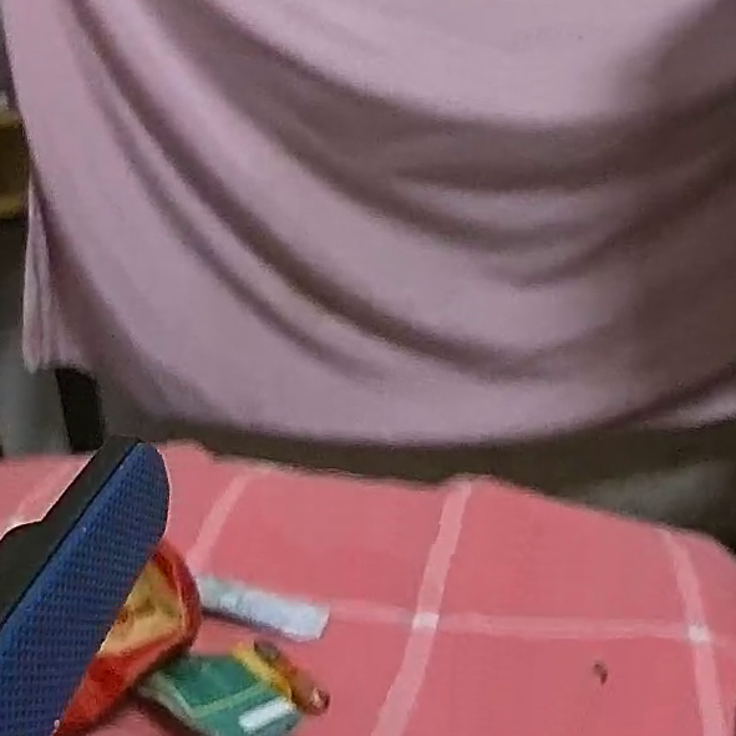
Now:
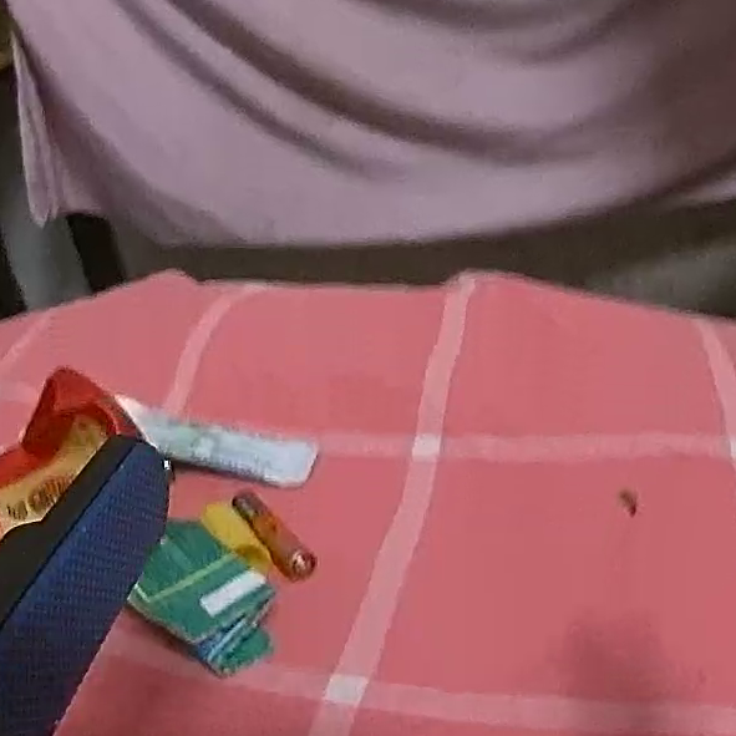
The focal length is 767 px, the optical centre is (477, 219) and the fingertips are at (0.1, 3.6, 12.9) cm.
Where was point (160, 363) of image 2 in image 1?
[187, 523]
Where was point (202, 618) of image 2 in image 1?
[239, 732]
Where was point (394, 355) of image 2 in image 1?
[397, 540]
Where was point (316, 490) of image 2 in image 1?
[329, 645]
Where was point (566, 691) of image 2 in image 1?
out of view
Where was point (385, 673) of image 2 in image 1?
out of view
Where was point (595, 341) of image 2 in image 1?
[576, 542]
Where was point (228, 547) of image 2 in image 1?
[259, 678]
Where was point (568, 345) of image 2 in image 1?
[552, 543]
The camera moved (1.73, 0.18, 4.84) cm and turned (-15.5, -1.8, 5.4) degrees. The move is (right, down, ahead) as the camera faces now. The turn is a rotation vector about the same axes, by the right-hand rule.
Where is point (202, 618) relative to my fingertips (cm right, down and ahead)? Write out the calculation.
Same point in image 1: (239, 732)
Lens distortion: too large to triangulate
Depth by eye ≈ 15.9 cm
Right of the camera ≈ -6.7 cm
Down from the camera ≈ 9.7 cm
Offset = (right, down, depth) − fingertips = (-6.7, 9.7, 15.9) − (0.1, 3.6, 12.9) = (-6.8, 6.1, 3.0) cm
Would closing now pinch that exact spot? no
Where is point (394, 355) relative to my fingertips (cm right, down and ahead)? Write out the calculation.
Same point in image 1: (397, 540)
Lens distortion: large, but it mostly cancels out here
With the camera's turn undone = (397, 540) rotated by (15.5, 1.8, -5.4) degrees = (445, 320)
Parallax in x = 445 − 394 = 51 px
Pixels from centre = 445 − 477 = -32 px
Depth = (focal length × move right − pixels from centre × move ahead) / parallax = (767 × 1.73 − (-32) × 4.84) / 51 = (1326.91 − (-154.88)) / 51 = 1481.79 / 51 = 29.1 cm
Right of the camera = (x − centre x) × depth / focal length = (394 − 477) × 29.1 / 767 = -3.1 cm
Down from the camera = (y − centre y) × depth / focal length = (355 − 219) × 29.1 / 767 = 5.2 cm
Offset = (right, down, depth) − fingertips = (-3.1, 5.2, 29.1) − (0.1, 3.6, 12.9) = (-3.2, 1.6, 16.2) cm
Would closing now pinch that exact spot? no
